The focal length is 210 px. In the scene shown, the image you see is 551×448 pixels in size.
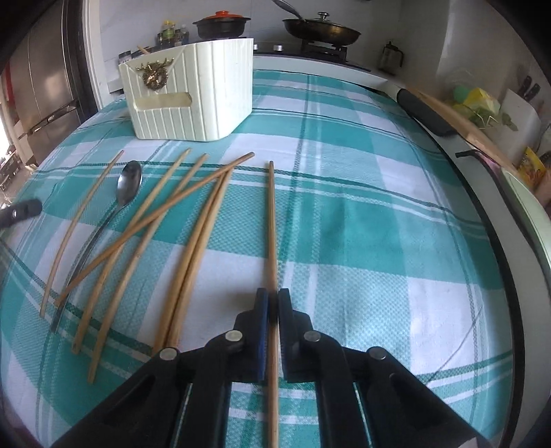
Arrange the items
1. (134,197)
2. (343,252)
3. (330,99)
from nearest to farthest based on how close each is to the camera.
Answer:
(343,252) < (134,197) < (330,99)

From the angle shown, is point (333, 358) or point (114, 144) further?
point (114, 144)

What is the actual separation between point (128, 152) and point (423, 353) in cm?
37.9

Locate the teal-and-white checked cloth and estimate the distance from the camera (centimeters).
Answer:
[362, 224], 16.4 centimeters

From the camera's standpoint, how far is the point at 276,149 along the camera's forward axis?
223 mm

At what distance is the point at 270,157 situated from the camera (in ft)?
0.697

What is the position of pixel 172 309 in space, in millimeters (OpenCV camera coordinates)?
(-61, 45, 116)

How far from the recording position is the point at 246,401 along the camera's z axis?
0.089 metres

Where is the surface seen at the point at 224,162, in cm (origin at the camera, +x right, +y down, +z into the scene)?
(-4.9, -7.7, 20.5)

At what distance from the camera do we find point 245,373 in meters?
0.063

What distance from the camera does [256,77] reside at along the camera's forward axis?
0.447m

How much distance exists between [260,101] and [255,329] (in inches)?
14.69

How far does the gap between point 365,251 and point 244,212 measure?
99mm

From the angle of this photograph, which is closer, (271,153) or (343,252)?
(343,252)

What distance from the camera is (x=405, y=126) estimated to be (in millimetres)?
327

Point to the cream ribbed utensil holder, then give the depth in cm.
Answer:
(193,100), 18.3 cm

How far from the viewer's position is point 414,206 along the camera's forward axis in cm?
18.4

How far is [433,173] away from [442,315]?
0.715 feet

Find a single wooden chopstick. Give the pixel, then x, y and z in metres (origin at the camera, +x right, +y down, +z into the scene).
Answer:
(271, 221), at (0.000, -0.013, 0.160)

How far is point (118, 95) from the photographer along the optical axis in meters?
0.538

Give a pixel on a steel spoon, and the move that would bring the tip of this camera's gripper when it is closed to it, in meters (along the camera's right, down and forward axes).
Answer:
(129, 183), offset (-0.137, -0.089, 0.035)
